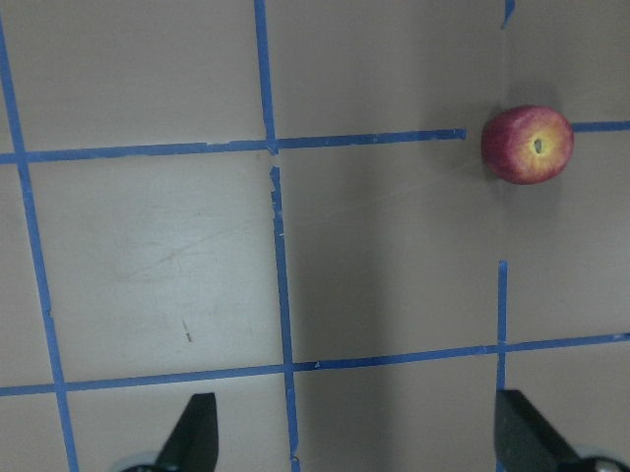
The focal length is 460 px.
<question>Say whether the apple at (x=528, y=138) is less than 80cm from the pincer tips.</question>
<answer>Yes.</answer>
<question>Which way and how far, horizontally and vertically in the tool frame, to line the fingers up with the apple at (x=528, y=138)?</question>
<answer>Right: 17.5cm, then up: 11.8cm.</answer>
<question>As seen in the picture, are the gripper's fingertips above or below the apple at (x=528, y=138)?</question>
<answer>Below.</answer>
